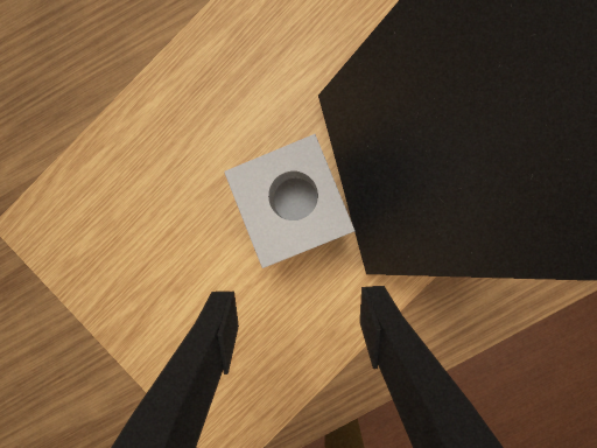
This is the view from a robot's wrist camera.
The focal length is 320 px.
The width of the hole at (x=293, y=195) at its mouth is 3 centimetres.
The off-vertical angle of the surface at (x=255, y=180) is 90 degrees.
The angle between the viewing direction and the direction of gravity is 3 degrees.
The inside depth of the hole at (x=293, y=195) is 3 centimetres.
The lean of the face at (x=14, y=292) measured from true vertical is 90 degrees.
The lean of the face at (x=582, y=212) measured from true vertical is 25 degrees.
